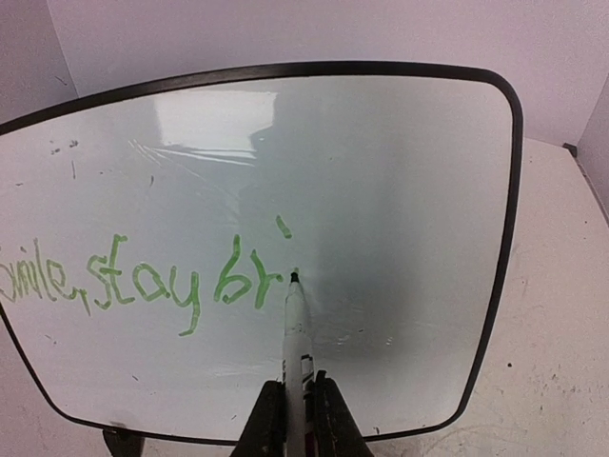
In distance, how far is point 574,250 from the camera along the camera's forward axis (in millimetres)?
287

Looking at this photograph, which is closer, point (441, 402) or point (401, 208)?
point (401, 208)

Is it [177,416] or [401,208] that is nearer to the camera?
[401,208]

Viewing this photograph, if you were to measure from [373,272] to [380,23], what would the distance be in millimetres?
461

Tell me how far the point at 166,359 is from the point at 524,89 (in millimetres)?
603

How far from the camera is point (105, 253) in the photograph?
135mm

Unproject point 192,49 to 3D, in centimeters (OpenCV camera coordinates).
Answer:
(-20.3, -35.5, 54.5)

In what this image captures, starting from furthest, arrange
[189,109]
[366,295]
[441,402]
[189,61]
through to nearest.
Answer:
[189,61] → [441,402] → [366,295] → [189,109]

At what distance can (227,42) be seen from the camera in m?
0.52

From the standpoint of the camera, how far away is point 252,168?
0.12m

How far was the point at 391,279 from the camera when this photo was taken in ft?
0.45

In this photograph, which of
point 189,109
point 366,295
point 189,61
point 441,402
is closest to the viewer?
point 189,109

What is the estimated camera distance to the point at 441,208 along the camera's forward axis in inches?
5.02

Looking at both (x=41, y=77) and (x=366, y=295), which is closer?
(x=366, y=295)

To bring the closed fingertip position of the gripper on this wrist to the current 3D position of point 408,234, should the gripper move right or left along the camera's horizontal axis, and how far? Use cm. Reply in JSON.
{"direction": "right", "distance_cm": 4.4}

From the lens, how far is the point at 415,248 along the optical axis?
133 millimetres

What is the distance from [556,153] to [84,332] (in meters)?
0.64

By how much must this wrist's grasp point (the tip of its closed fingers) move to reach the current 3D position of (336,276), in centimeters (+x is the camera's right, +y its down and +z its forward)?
(1.4, -3.3, 4.4)

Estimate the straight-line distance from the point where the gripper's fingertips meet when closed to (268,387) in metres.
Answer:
0.01

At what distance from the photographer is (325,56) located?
0.50m

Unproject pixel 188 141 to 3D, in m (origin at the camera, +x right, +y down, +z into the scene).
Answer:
(-0.042, -0.035, 0.119)

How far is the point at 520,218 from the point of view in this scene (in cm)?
32.5

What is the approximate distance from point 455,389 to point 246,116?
0.593ft

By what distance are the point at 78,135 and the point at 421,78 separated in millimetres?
143

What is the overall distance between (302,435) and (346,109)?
107mm

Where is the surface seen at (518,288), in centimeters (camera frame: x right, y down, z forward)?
(21.3, 5.4, 26.4)

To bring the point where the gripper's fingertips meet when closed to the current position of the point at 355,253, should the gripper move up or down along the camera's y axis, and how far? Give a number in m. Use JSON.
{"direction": "up", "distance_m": 0.042}
